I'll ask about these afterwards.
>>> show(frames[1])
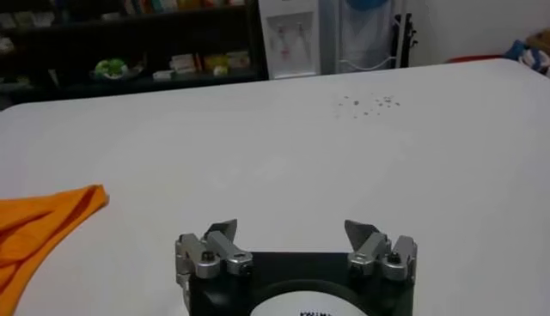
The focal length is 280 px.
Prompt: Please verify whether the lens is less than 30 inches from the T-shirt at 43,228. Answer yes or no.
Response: yes

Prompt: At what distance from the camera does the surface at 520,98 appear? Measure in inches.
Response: 17.7

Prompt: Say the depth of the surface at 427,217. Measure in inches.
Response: 11.3

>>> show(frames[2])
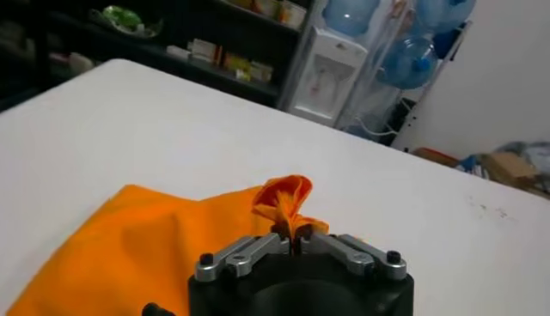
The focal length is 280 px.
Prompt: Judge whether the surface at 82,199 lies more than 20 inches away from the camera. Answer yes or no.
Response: no

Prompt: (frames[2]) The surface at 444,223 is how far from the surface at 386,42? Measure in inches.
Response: 51.0

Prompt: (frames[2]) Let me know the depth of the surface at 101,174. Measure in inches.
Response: 13.2

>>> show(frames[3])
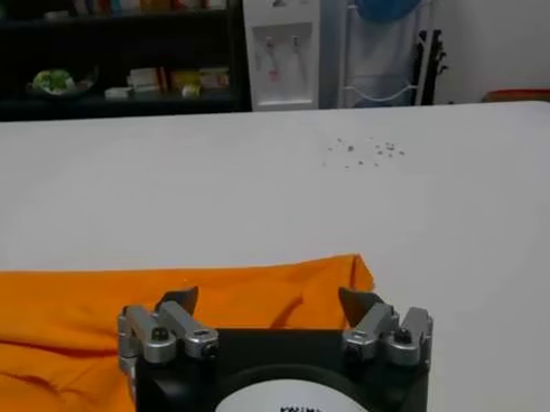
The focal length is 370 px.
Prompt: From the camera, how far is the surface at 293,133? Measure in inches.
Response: 23.2

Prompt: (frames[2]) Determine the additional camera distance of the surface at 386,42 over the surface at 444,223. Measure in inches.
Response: 39.9

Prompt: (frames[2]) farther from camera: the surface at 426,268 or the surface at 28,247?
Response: surface at 426,268

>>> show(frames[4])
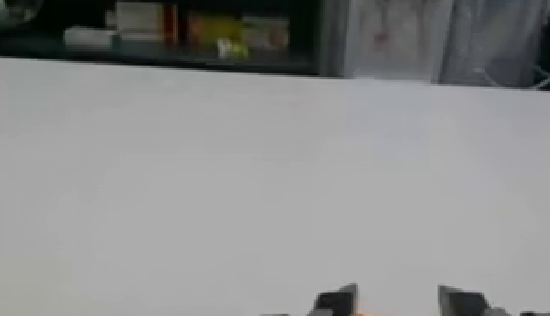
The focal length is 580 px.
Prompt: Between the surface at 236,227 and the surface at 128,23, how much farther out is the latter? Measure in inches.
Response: 56.6

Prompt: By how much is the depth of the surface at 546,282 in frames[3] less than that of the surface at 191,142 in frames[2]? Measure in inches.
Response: 5.0

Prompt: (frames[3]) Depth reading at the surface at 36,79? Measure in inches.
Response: 70.1

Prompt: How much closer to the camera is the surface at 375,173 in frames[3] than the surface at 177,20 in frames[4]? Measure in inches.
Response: 54.7

